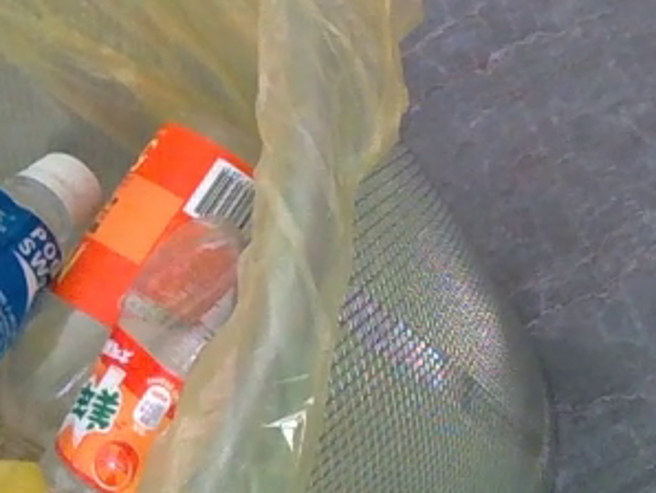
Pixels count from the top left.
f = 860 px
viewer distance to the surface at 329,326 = 13.8 cm
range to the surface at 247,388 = 13.4 cm
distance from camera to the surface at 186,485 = 13.1 cm
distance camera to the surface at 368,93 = 15.4 cm
